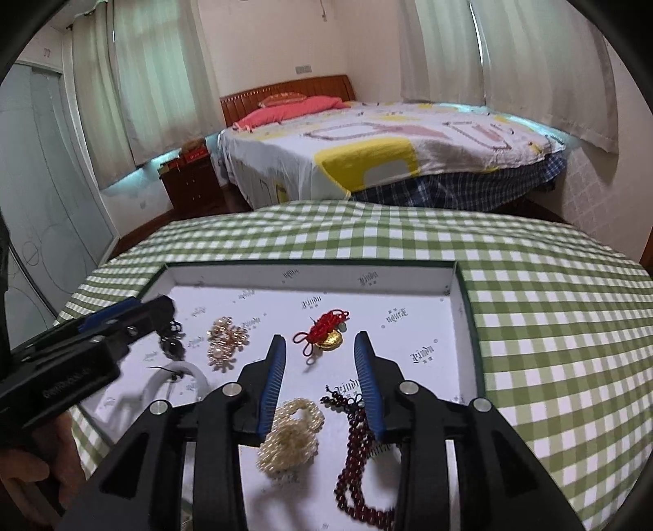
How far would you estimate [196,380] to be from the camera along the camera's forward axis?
178 millimetres

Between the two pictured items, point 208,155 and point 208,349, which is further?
point 208,155

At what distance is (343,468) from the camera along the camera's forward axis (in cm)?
11.8

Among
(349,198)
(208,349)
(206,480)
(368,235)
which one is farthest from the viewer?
(349,198)

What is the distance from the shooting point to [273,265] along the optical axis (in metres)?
0.236

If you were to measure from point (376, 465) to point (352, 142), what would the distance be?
20.18 inches

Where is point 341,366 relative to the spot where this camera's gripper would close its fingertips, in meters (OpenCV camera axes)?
(0.015, 0.026, 0.045)

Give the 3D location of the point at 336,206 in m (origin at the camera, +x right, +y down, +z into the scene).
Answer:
(0.028, -0.120, 0.395)

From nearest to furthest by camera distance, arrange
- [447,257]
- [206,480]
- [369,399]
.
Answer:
[206,480], [369,399], [447,257]

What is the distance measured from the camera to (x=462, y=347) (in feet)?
0.494

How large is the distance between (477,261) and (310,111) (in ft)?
6.419

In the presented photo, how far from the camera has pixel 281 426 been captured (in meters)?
0.133

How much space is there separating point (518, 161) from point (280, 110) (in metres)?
1.718

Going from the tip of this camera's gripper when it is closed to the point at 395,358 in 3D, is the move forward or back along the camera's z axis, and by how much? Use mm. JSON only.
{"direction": "forward", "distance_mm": 41}

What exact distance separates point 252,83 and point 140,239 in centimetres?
184.0

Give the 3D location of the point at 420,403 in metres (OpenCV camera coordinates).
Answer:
(0.033, 0.039, 0.068)

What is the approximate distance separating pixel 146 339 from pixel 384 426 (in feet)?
0.886

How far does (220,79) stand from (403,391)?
103.47 inches

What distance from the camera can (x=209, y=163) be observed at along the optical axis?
1.745m

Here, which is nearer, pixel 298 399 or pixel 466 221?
pixel 298 399

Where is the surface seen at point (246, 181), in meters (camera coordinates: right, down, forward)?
(-0.344, -0.471, 1.101)

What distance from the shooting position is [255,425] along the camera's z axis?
0.065 m

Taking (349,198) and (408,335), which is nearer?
(408,335)

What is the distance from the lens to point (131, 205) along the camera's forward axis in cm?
187.3

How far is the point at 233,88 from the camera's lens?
1.737 metres

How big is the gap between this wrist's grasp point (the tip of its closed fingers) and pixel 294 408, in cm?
5.1

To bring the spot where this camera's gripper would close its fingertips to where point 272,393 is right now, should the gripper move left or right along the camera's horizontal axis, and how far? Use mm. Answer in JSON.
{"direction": "left", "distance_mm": 18}
